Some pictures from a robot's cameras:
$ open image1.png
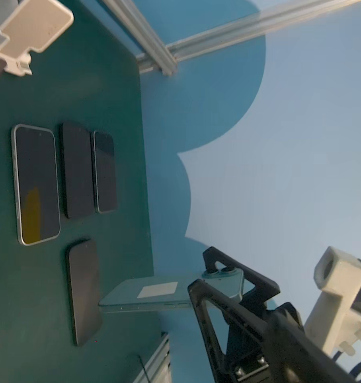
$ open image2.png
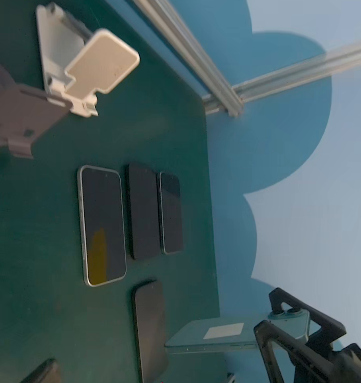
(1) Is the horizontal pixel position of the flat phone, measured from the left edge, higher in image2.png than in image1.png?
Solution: yes
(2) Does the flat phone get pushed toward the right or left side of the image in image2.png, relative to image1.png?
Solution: right
